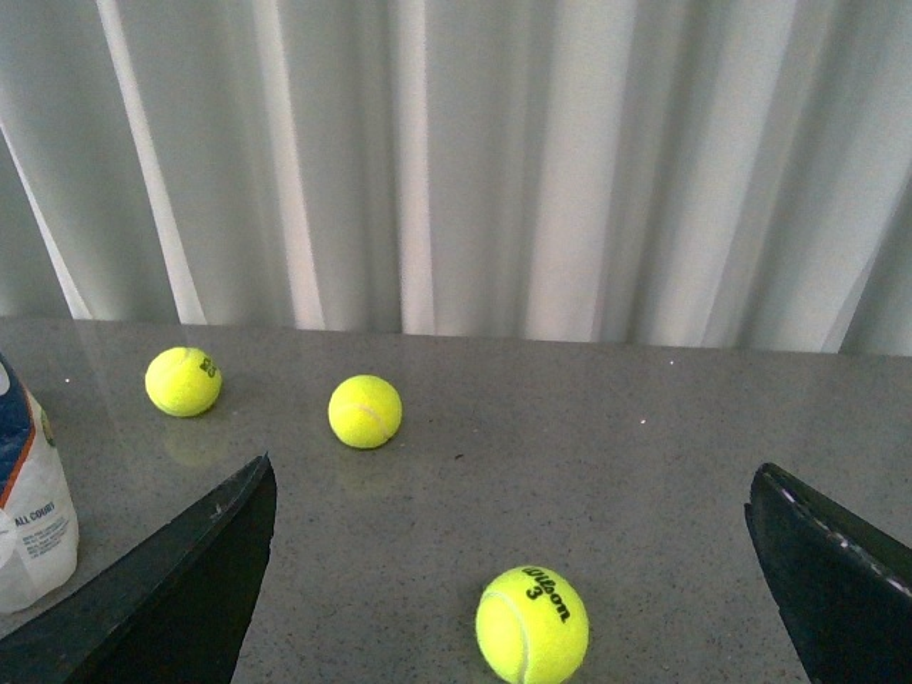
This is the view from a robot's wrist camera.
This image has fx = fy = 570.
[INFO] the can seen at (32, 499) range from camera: 356 mm
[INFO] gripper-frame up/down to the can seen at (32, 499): 191 mm down
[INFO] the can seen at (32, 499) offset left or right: 278 mm to the left
